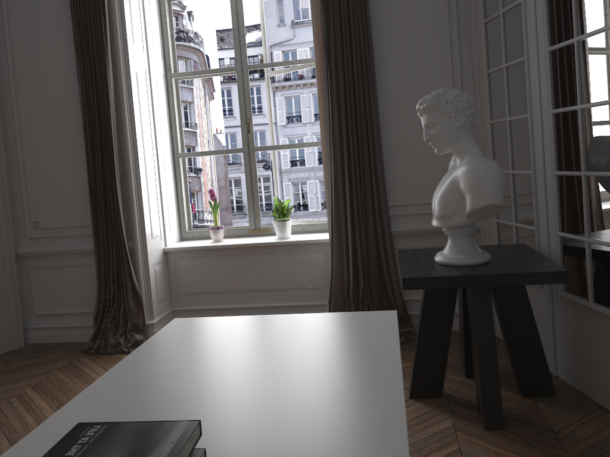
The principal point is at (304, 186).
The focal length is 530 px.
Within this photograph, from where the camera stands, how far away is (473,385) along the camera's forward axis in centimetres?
298

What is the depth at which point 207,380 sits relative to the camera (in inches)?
58.9

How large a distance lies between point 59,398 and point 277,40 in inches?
220

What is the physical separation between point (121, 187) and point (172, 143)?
78 centimetres

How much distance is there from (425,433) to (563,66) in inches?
77.6

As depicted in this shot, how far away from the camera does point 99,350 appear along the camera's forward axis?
403 centimetres

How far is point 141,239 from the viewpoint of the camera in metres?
4.23

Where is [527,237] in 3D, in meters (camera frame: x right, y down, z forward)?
(1.36, 0.31, 3.21)

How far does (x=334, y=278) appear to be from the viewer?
155 inches

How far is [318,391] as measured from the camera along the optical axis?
1.37 metres

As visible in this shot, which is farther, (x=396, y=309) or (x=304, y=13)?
(x=304, y=13)

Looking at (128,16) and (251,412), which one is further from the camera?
(128,16)

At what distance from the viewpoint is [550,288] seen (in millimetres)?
2997

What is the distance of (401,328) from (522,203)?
126cm

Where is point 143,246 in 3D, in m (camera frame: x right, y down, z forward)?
(-1.30, 0.49, 4.24)

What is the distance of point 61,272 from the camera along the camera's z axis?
4.37 metres

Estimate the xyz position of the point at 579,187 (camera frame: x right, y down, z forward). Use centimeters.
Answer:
(140, 1, 268)

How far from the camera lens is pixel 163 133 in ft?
15.4

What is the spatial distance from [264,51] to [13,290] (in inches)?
121

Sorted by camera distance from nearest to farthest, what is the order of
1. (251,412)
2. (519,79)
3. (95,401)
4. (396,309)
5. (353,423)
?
(353,423) → (251,412) → (95,401) → (519,79) → (396,309)

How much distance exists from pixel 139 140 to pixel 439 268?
8.77 ft

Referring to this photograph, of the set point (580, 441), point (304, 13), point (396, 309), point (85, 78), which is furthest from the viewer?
point (304, 13)
